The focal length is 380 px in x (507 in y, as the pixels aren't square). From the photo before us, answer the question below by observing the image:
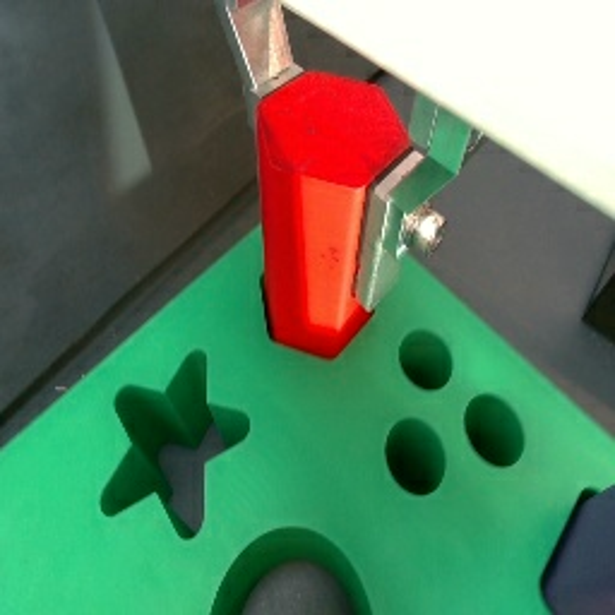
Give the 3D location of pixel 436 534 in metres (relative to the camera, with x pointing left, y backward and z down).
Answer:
(-0.045, -0.125, 0.056)

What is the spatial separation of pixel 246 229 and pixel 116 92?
100 millimetres

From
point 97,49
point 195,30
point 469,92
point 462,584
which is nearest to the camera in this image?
point 469,92

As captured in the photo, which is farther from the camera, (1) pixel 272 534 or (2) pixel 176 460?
(2) pixel 176 460

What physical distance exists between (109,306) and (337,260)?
164mm

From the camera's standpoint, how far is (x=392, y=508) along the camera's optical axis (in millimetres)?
129

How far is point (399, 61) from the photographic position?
0.265ft

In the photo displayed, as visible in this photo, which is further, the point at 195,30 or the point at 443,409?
the point at 195,30

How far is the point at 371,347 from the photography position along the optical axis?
15.8 centimetres

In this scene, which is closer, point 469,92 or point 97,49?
point 469,92

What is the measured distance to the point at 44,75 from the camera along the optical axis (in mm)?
206

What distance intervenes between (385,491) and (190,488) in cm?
9.9

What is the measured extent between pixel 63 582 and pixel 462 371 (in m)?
0.15

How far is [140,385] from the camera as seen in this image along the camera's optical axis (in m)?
0.16

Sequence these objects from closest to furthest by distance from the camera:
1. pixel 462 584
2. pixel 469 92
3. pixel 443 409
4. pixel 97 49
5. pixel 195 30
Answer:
1. pixel 469 92
2. pixel 462 584
3. pixel 443 409
4. pixel 97 49
5. pixel 195 30

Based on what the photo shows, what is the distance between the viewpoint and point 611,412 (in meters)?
0.19

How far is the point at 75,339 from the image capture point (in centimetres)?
21.7

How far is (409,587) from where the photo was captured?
0.388ft

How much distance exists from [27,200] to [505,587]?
10.08 inches

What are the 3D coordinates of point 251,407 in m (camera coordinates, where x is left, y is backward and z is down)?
(0.019, -0.149, 0.029)

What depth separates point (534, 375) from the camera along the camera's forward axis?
5.83 inches

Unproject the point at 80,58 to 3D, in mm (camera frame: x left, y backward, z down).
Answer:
(127, -215, -109)

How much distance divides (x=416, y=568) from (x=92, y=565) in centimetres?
10.8
